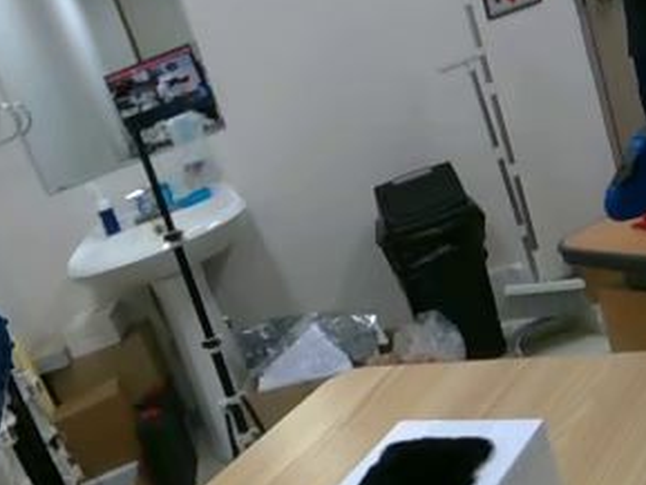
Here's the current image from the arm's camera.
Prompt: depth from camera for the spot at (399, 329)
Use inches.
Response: Roughly 106.4 inches

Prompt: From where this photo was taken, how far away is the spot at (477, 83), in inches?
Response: Roughly 98.7 inches

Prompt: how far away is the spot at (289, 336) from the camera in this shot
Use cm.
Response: Roughly 256.6 centimetres

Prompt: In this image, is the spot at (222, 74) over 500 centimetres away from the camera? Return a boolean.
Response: False

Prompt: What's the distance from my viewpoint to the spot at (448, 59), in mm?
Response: Roughly 2635 millimetres

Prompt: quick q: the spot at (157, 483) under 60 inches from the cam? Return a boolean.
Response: False

